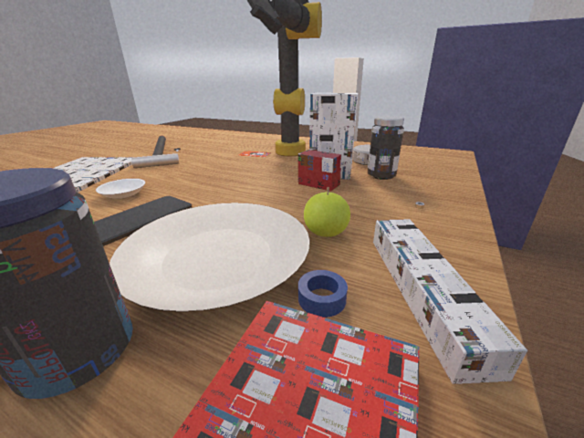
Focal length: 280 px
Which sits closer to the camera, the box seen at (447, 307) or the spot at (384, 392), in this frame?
spot at (384, 392)
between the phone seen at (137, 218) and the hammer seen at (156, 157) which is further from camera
hammer
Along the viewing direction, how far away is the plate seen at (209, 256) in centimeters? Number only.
36.3
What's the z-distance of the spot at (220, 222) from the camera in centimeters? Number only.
43.6
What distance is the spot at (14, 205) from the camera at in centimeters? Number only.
15.7
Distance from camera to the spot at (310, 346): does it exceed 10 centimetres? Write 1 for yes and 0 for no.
1
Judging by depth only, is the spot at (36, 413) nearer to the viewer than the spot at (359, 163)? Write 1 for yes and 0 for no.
1
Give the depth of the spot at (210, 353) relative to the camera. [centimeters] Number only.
24.2
